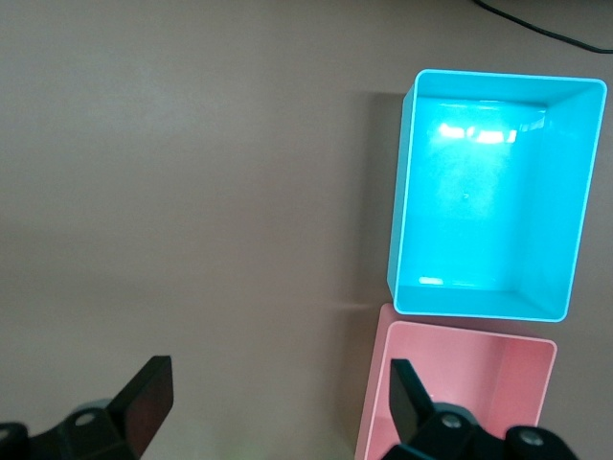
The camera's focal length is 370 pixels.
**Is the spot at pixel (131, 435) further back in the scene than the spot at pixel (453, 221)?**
No.

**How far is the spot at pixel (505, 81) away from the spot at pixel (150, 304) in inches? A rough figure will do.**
23 in.

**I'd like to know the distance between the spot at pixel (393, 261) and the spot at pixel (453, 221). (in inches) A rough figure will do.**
5 in.

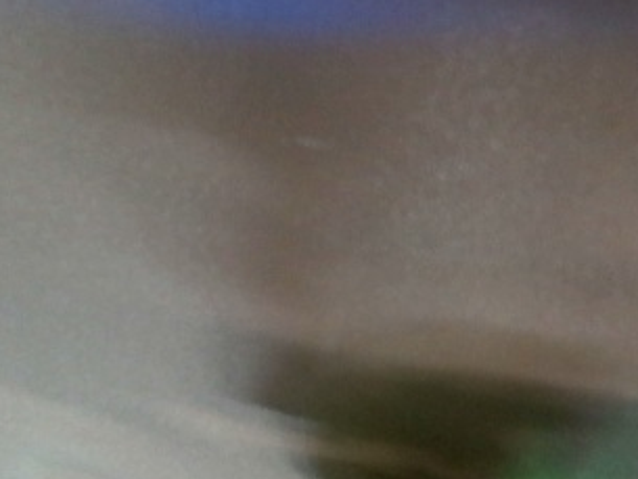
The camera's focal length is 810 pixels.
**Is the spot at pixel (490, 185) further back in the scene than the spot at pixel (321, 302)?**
No.

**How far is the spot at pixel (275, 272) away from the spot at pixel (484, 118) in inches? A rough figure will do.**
2 in.

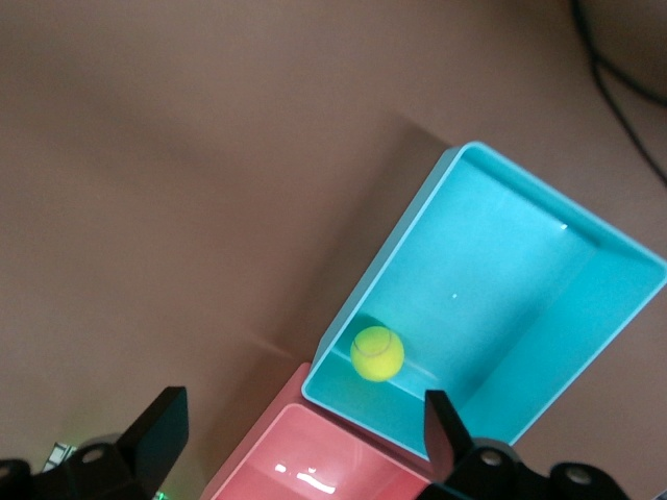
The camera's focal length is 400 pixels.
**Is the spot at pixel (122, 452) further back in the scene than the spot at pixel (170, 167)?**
No.

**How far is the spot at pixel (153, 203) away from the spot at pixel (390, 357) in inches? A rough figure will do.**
13 in.

